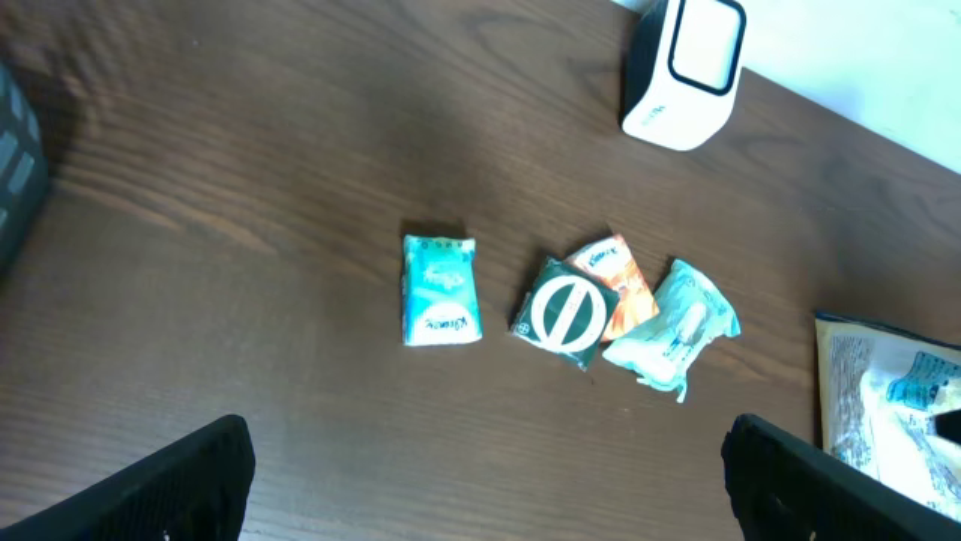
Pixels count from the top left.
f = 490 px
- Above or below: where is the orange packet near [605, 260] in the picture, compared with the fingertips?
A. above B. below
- A
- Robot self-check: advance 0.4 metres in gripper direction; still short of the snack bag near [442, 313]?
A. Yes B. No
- B
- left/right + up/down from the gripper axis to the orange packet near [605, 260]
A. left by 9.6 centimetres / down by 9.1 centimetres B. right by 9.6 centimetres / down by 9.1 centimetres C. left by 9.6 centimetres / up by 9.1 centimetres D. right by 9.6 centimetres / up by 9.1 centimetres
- B
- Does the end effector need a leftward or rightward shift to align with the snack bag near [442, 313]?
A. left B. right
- A
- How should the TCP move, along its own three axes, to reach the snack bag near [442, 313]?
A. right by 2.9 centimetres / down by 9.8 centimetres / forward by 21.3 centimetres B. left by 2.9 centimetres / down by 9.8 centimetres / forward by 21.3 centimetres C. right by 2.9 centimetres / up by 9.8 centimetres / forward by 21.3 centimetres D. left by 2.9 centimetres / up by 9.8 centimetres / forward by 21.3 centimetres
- B
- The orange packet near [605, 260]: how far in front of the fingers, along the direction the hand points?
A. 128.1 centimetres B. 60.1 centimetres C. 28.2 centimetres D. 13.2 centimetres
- C
